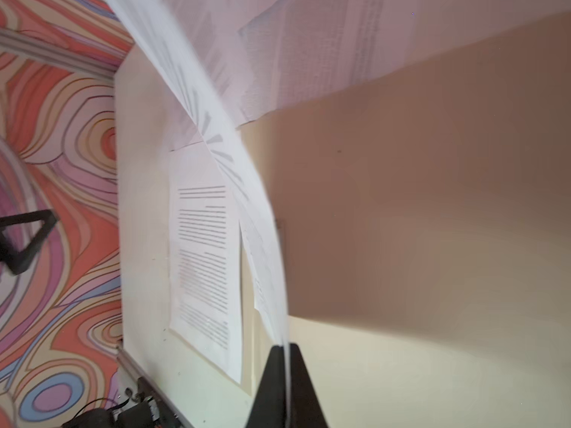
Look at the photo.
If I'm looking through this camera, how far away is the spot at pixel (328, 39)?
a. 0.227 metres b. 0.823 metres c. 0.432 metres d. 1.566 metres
a
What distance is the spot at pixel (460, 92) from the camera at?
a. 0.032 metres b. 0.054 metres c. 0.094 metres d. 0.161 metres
d
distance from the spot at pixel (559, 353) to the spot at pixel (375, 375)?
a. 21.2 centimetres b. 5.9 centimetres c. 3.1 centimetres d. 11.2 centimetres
d
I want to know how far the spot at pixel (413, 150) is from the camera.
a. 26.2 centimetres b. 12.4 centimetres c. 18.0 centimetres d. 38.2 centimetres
c
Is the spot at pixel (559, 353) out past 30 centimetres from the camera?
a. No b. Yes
a
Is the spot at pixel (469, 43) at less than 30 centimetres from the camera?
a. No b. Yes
b
